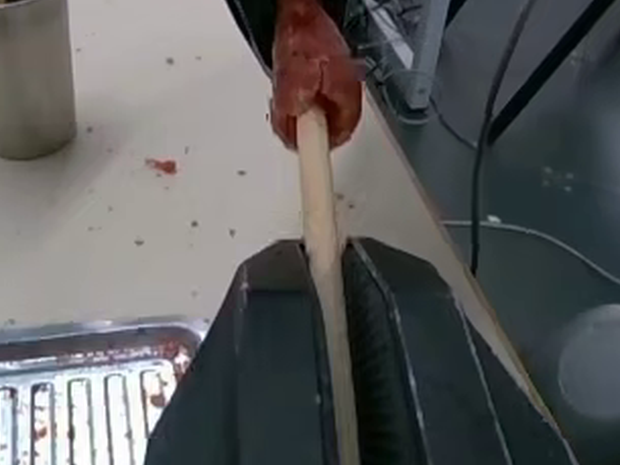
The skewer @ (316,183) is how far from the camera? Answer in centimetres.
10.5 centimetres
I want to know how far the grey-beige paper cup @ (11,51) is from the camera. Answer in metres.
0.350 metres
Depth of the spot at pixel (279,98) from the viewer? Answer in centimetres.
12.6 centimetres
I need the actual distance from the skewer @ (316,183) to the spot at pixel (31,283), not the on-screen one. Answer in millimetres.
253 millimetres
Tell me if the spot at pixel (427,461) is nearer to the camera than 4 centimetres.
No
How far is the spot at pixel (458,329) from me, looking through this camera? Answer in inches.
2.9 inches
